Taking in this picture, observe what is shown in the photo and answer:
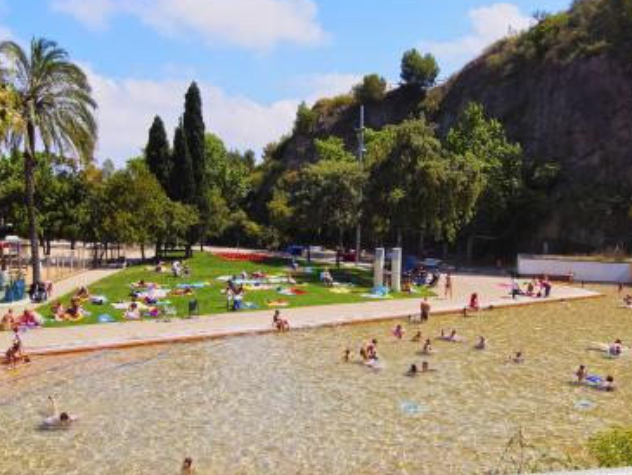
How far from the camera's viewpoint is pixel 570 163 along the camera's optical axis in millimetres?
57807

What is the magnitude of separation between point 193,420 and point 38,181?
49.1 m

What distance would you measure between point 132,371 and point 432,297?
19.8m

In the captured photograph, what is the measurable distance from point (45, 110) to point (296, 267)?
20835 mm

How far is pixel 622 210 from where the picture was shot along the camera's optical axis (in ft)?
173

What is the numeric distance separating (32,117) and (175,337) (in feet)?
53.2

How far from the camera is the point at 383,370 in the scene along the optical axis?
20594 millimetres

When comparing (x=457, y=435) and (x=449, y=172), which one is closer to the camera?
(x=457, y=435)

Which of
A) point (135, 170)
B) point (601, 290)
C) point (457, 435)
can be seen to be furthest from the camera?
point (135, 170)

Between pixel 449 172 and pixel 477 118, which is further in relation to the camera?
pixel 477 118

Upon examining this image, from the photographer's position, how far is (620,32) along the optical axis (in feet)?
187

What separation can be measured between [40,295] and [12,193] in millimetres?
39360

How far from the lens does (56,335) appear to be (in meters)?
23.9

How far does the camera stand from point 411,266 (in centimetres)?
4707

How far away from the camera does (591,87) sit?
59370 millimetres

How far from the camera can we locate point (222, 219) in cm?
6164

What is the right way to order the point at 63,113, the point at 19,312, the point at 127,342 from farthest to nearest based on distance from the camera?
the point at 63,113 → the point at 19,312 → the point at 127,342

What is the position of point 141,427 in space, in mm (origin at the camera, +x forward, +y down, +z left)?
(15357, 4687, 4300)

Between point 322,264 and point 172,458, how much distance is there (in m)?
38.6

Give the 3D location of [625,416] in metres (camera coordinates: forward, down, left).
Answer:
(16.03, 4.79, -8.28)

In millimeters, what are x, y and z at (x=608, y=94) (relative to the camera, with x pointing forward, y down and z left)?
(57855, -13530, -27785)

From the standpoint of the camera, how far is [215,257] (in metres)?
55.3

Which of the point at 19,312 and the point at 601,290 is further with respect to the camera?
the point at 601,290
